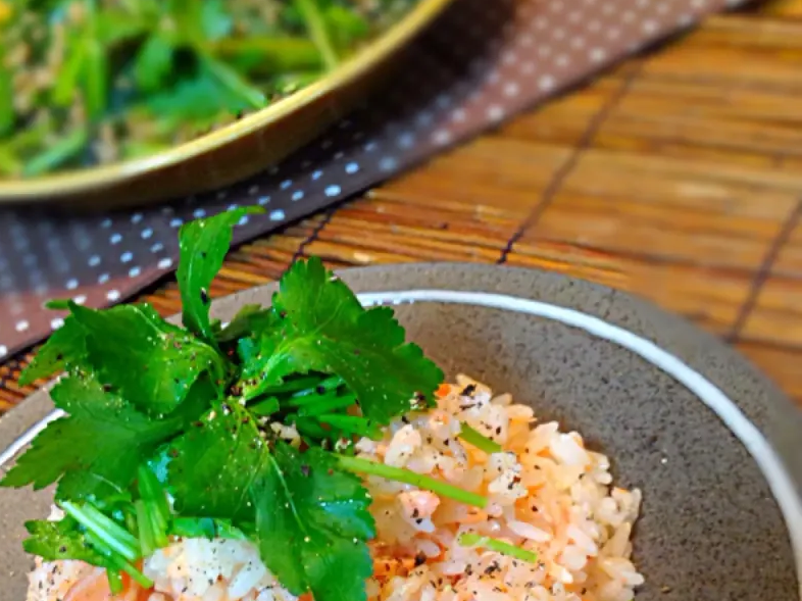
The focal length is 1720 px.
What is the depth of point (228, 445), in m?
0.361
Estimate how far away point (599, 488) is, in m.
0.408
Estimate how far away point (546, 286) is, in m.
0.439
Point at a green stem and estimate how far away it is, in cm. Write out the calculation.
Position in the image: (410, 480)
Endpoints: (336, 457), (488, 502)
Size in the image = √((488 − 336)² + (502 − 457)²) = 159 px
Real size ≈ 3.4 cm
Distance = focal length × real size / size in the image = 1720 × 3.4 / 159 = 36.8 cm
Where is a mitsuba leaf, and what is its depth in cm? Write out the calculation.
Position in the image: (339, 345)
Endpoints: (273, 311), (433, 390)
Size in the image = √((433 − 273)² + (390 − 311)²) = 178 px
Real size ≈ 3.8 cm
Distance = focal length × real size / size in the image = 1720 × 3.8 / 178 = 36.7 cm
